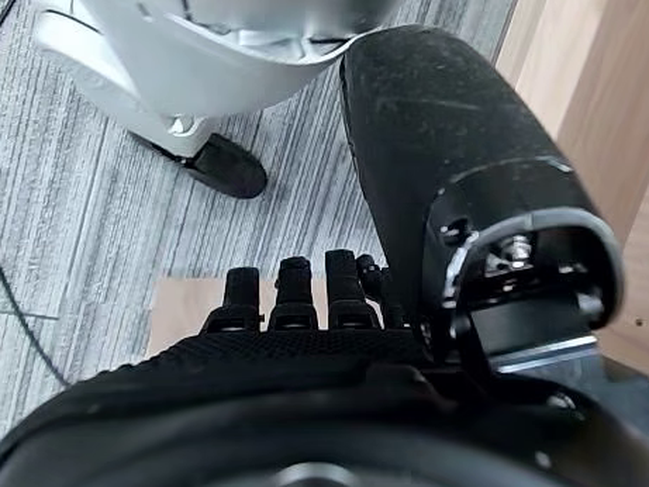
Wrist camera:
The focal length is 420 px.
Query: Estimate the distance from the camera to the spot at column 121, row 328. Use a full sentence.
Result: The spot at column 121, row 328 is at a depth of 56.8 cm.
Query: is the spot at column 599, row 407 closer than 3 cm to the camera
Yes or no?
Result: No.
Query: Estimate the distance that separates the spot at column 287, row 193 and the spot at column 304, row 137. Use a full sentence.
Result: The spot at column 287, row 193 and the spot at column 304, row 137 sit about 8.0 cm from each other.
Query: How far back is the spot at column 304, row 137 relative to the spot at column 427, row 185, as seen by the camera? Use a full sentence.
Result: In this image, the spot at column 304, row 137 is behind the spot at column 427, row 185 by roughly 50.4 cm.
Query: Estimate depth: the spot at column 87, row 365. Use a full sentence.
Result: From where the picture was taken, the spot at column 87, row 365 is about 56.7 cm away.
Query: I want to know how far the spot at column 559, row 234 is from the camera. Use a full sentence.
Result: Measured from the camera, the spot at column 559, row 234 is 6.4 cm away.
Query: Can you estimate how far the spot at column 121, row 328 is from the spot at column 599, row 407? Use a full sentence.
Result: In the real scene, the spot at column 599, row 407 and the spot at column 121, row 328 are separated by 60.1 cm, point to point.
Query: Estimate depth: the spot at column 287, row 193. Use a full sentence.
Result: From the viewpoint of this photo, the spot at column 287, row 193 is 58.7 cm away.
